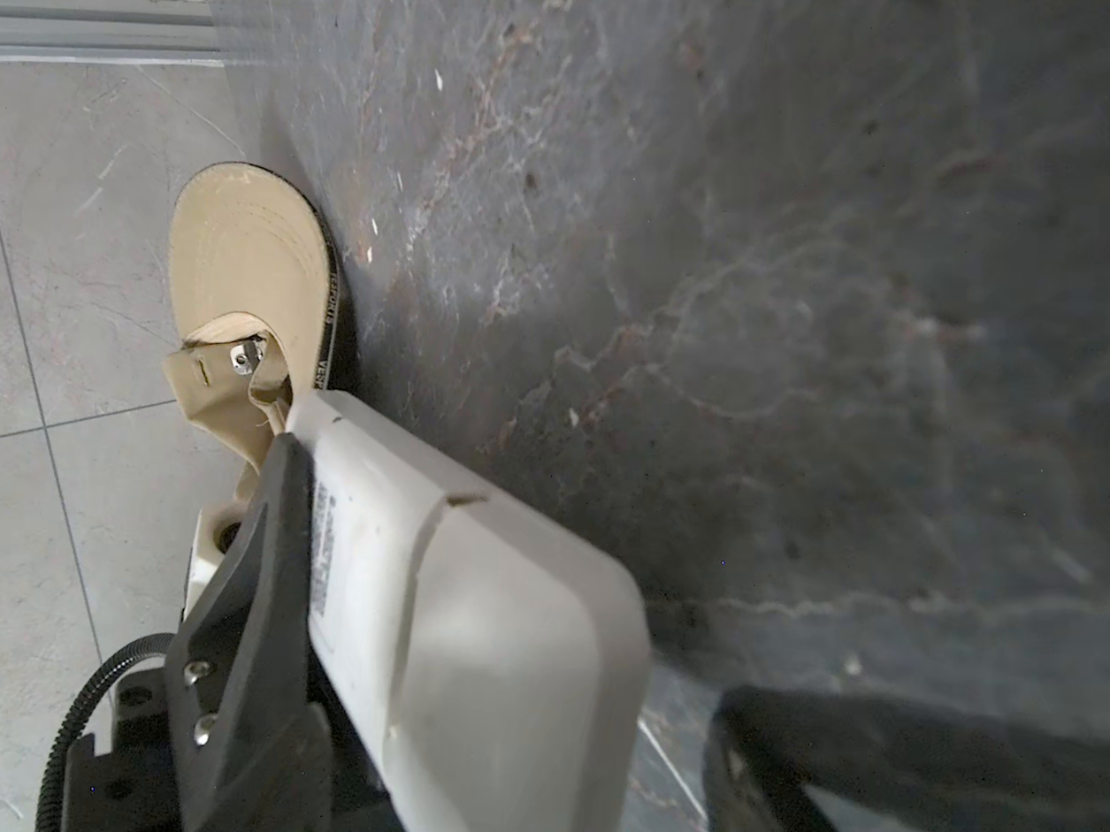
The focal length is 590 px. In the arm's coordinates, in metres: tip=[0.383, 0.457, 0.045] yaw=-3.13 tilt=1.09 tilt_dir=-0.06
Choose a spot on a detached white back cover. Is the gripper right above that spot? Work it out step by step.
Detached white back cover: at (429, 658)
Spot straight below the gripper: (659, 662)
Offset right in the image ≈ -0.011 m
Offset up in the image ≈ 0.010 m
Image right, in the arm's axes = (cos(yaw), sin(yaw)) = (cos(-3.13), sin(-3.13)) = (-1.000, -0.012)
Image up, in the arm's axes = (-sin(yaw), cos(yaw)) = (0.012, -1.000)
Move = offset right · image right + offset up · image up = -0.011 · (-1.000, -0.012) + 0.010 · (0.012, -1.000) = (0.011, -0.010) m
Target = tip + move = (0.383, 0.457) + (0.011, -0.010) = (0.394, 0.447) m
Distance to move = √(0.011² + (-0.010)²) = 0.015 m
Lined up (within 0.02 m)? 0.015 < 0.02, so yes
